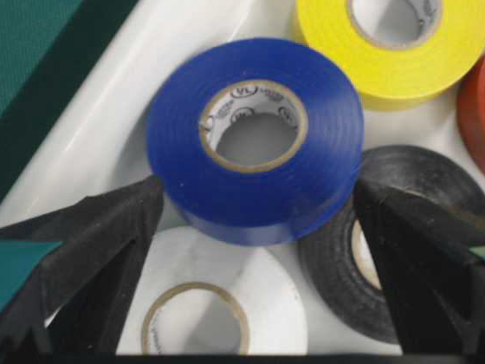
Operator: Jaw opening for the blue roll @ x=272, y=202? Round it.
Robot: 7 centimeters
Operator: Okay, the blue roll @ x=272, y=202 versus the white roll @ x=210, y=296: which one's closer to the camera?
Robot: the blue roll
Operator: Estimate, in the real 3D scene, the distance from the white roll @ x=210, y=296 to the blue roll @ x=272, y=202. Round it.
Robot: 6 centimeters
